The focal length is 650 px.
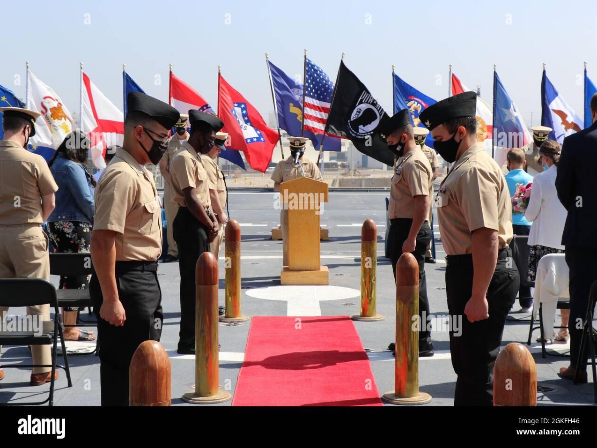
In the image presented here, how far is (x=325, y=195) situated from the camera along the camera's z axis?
33.1ft

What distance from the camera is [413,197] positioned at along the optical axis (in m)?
6.66

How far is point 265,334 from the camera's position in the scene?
7.50 m

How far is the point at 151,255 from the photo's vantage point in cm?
419

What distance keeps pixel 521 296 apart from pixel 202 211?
4509 millimetres

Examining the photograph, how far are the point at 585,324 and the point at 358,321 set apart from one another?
10.3 ft

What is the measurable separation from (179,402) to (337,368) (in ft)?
5.45

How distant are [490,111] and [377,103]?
6482mm

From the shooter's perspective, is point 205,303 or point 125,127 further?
point 205,303

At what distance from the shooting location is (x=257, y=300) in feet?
30.8

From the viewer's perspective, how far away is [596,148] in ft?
18.1

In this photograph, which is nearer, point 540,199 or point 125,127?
point 125,127

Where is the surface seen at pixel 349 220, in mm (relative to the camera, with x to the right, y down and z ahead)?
(1722, -120, 22234)

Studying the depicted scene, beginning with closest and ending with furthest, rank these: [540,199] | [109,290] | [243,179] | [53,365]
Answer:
1. [109,290]
2. [53,365]
3. [540,199]
4. [243,179]

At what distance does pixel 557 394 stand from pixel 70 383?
418 cm

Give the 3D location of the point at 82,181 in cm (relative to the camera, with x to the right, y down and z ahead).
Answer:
(-234, -46, 708)

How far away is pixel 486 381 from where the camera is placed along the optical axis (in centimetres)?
401

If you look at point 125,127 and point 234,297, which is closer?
point 125,127

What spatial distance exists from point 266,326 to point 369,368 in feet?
6.41

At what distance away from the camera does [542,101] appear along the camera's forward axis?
55.2ft

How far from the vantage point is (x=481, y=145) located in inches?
166

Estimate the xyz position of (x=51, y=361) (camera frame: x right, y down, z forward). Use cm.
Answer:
(-218, 121, 577)

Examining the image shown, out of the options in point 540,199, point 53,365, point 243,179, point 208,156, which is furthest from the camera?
point 243,179
